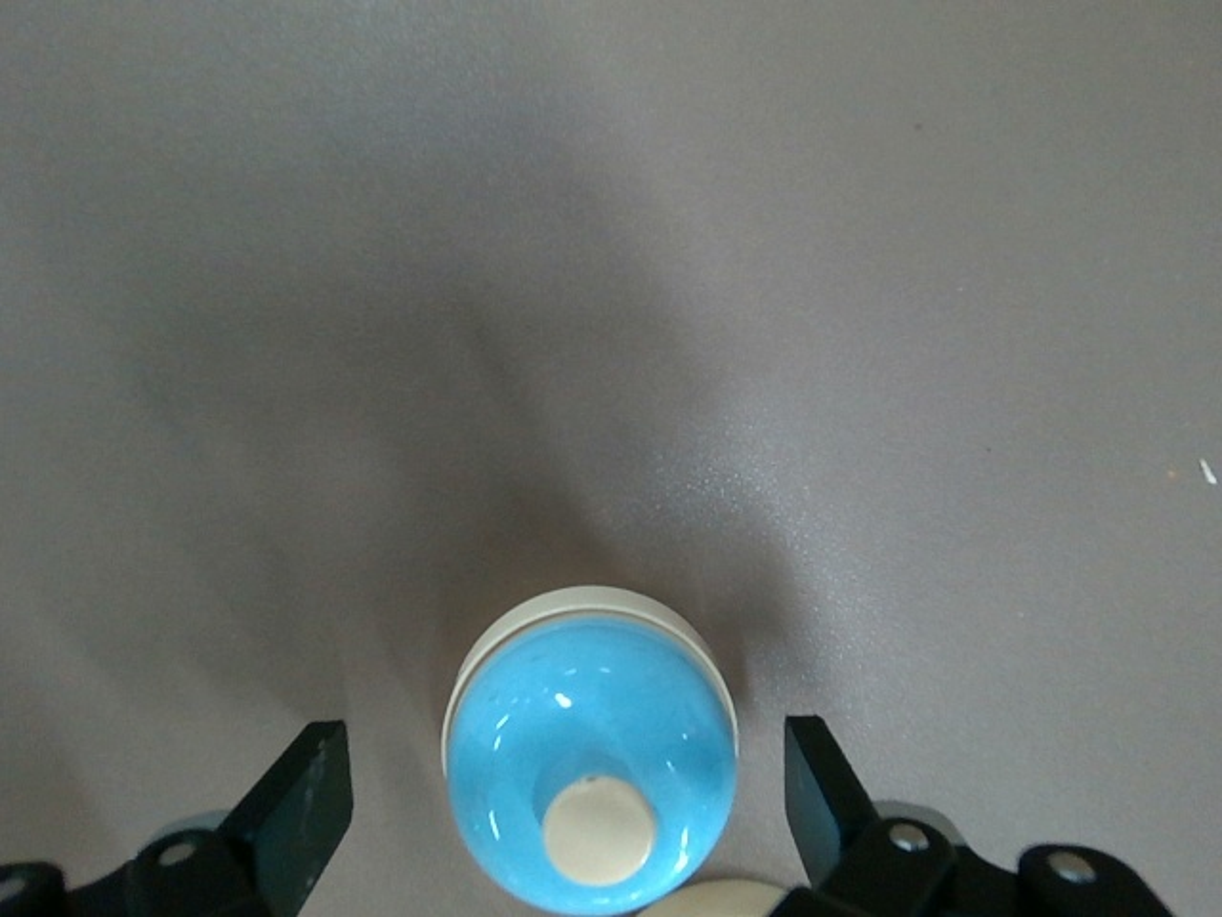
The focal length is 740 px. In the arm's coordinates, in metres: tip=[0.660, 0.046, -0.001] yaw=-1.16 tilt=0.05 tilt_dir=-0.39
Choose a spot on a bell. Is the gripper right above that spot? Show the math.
Bell: pixel (571, 736)
Where the gripper would land: (566, 730)
Error right in the picture ≈ 0.002 m
Error up in the picture ≈ 0.014 m
Picture right, in the arm's axes = (cos(yaw), sin(yaw)) = (cos(-1.16), sin(-1.16)) = (0.399, -0.917)
Picture up, in the arm's axes = (-sin(yaw), cos(yaw)) = (0.917, 0.399)
Move = error right · picture right + error up · picture up = 0.002 · (0.399, -0.917) + 0.014 · (0.917, 0.399) = (0.014, 0.004) m
Goal = tip + move = (0.660, 0.046) + (0.014, 0.004) = (0.674, 0.050) m
Distance to move = √(0.014² + 0.004²) = 0.015 m
Lined up (within 0.02 m)? 0.015 < 0.02, so yes
